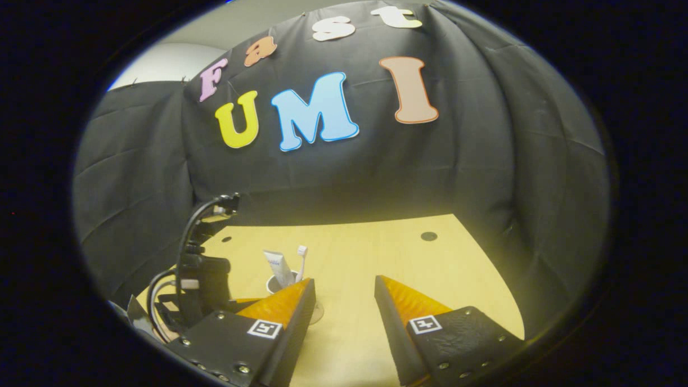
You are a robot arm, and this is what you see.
Of the two, point (302, 95) and point (450, 100), the farther is point (302, 95).
The distance from the camera to point (297, 233) is 0.720 meters.
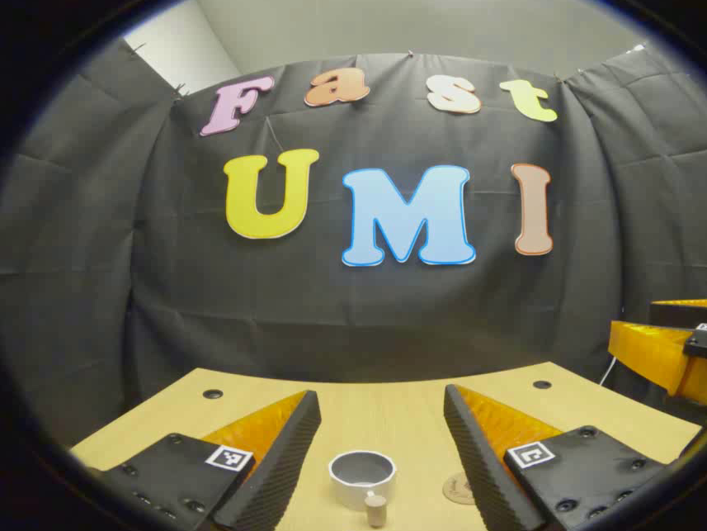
Of the two, point (386, 409) and point (463, 136), the farther is point (463, 136).
The distance from the camera to point (219, 407) is 0.477 meters.
